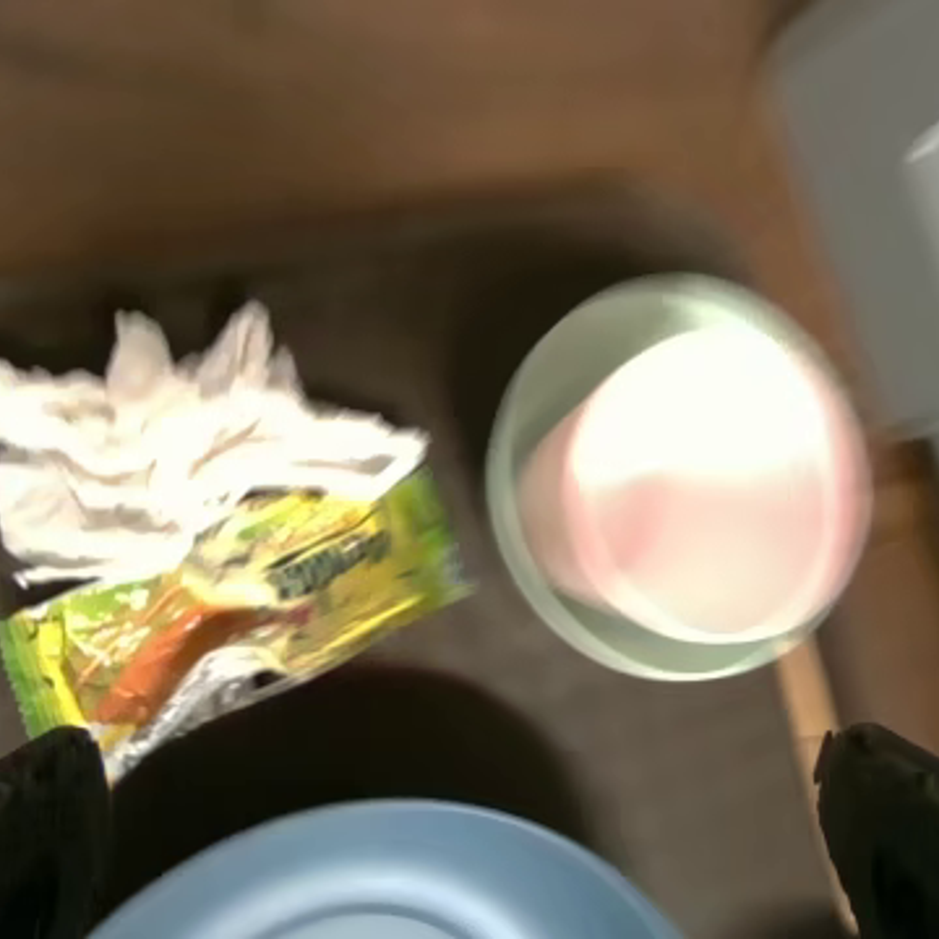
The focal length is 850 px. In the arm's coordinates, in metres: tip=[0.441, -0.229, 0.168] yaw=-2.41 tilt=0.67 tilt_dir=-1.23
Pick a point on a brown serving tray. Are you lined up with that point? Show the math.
Brown serving tray: pixel (416, 296)
Spot straight below the gripper: (295, 670)
Gap right in the picture ≈ 0.037 m
Gap up in the picture ≈ 0.123 m
Picture right, in the arm's axes = (cos(yaw), sin(yaw)) = (cos(-2.41), sin(-2.41)) = (-0.744, -0.668)
Picture up, in the arm's axes = (-sin(yaw), cos(yaw)) = (0.668, -0.744)
Move = gap right × picture right + gap up × picture up = 0.037 × (-0.744, -0.668) + 0.123 × (0.668, -0.744) = (0.055, -0.116) m
New position = tip + move = (0.441, -0.229) + (0.055, -0.116) = (0.496, -0.345) m
Length of the move = √(0.055² + (-0.116)²) = 0.128 m
Lined up (within 0.02 m)? 0.128 ≥ 0.02, so no
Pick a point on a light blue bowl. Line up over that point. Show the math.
Light blue bowl: pixel (363, 869)
Spot straight below the gripper: (295, 670)
Gap right in the picture ≈ 0.024 m
Gap up in the picture ≈ -0.059 m
Picture right, in the arm's axes = (cos(yaw), sin(yaw)) = (cos(-2.41), sin(-2.41)) = (-0.744, -0.668)
Picture up, in the arm's axes = (-sin(yaw), cos(yaw)) = (0.668, -0.744)
Move = gap right × picture right + gap up × picture up = 0.024 × (-0.744, -0.668) + (-0.059) × (0.668, -0.744) = (-0.057, 0.028) m
New position = tip + move = (0.441, -0.229) + (-0.057, 0.028) = (0.384, -0.201) m
Length of the move = √((-0.057)² + 0.028²) = 0.064 m
Lined up to begin with (within 0.02 m)? 0.064 ≥ 0.02, so no
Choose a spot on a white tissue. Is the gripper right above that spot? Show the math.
White tissue: pixel (136, 452)
Spot straight below the gripper: (295, 670)
Gap right in the picture ≈ -0.046 m
Gap up in the picture ≈ 0.059 m
Picture right, in the arm's axes = (cos(yaw), sin(yaw)) = (cos(-2.41), sin(-2.41)) = (-0.744, -0.668)
Picture up, in the arm's axes = (-sin(yaw), cos(yaw)) = (0.668, -0.744)
Move = gap right × picture right + gap up × picture up = -0.046 × (-0.744, -0.668) + 0.059 × (0.668, -0.744) = (0.074, -0.013) m
New position = tip + move = (0.441, -0.229) + (0.074, -0.013) = (0.515, -0.242) m
Length of the move = √(0.074² + (-0.013)²) = 0.075 m
Lined up (within 0.02 m)? 0.075 ≥ 0.02, so no
